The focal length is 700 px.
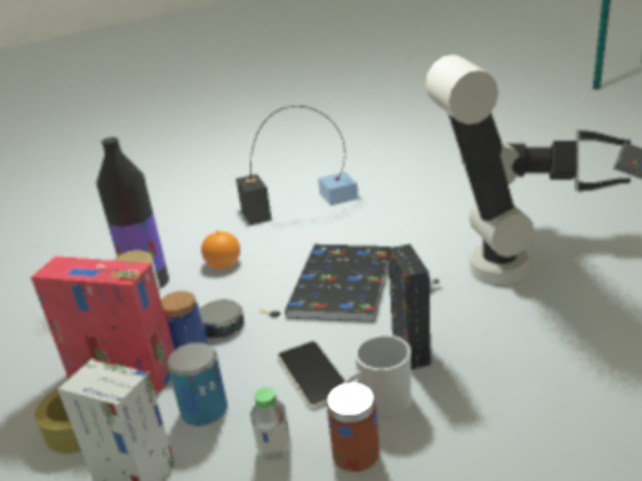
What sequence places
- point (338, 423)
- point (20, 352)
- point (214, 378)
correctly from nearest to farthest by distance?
1. point (338, 423)
2. point (214, 378)
3. point (20, 352)

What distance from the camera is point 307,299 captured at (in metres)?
1.336

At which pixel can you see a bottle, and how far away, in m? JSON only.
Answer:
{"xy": [270, 425], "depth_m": 0.985}

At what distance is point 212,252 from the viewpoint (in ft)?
4.779

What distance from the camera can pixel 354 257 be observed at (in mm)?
1453

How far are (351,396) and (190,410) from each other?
27.1cm

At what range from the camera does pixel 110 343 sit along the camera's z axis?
1147 millimetres

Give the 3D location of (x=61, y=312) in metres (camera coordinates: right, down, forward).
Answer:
(-0.403, 0.113, 1.141)

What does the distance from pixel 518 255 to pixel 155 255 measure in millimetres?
720

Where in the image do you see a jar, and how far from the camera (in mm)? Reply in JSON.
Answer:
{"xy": [183, 319], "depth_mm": 1191}

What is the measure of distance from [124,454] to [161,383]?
0.745 ft

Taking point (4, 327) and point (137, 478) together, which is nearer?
point (137, 478)

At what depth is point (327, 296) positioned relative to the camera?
1.340m

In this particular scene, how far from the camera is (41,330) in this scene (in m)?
1.367

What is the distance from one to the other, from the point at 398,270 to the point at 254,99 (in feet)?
4.983

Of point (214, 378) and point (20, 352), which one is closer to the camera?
point (214, 378)

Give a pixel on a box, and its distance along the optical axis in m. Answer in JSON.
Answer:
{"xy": [104, 314], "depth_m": 1.117}

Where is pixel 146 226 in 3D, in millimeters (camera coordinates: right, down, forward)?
(-332, -26, 1387)

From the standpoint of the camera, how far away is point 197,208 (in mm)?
1762

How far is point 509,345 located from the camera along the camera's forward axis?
1.185 m
